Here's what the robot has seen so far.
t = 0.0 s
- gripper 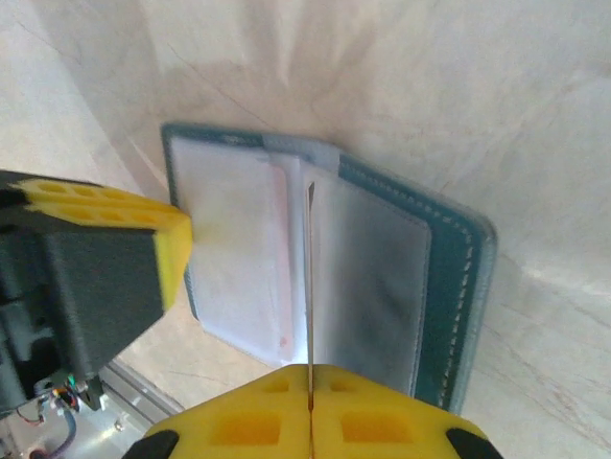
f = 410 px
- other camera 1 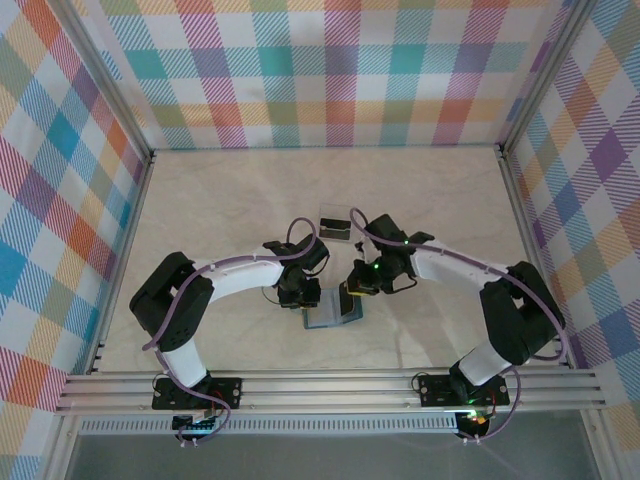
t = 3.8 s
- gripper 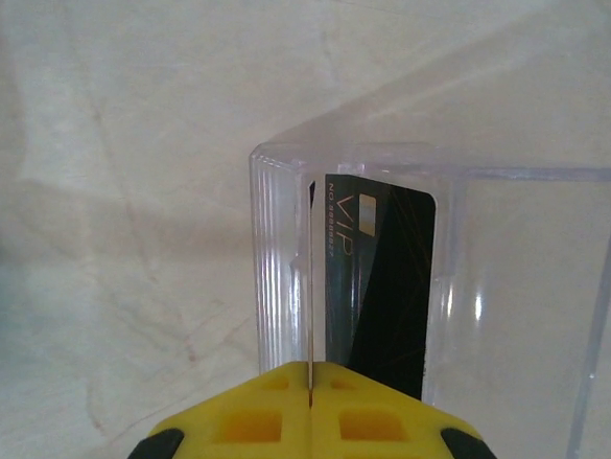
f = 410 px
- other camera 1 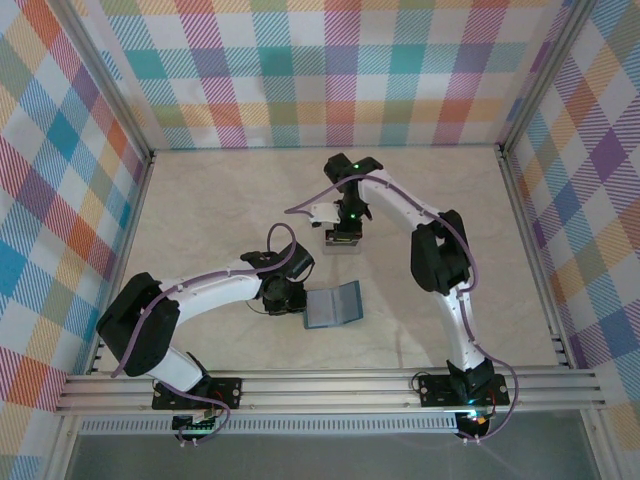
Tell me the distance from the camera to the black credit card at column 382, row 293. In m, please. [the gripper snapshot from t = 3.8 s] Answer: 0.120 m.
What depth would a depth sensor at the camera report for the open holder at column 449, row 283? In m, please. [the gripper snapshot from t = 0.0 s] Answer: 0.117 m.
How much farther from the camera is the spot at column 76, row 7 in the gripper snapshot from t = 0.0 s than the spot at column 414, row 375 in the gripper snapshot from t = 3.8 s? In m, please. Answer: 0.075 m.
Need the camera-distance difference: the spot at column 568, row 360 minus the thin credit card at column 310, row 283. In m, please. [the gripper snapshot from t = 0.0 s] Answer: -0.031 m.
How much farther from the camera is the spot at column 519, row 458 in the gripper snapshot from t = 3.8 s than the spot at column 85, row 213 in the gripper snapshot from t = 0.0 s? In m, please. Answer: 0.033 m.
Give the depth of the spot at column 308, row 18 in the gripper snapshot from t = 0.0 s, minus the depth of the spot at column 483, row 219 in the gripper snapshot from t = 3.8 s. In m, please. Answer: -0.021 m.
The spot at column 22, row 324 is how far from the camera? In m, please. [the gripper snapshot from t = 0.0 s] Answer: 0.125 m.
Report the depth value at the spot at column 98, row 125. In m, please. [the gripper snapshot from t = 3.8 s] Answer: 0.139 m.
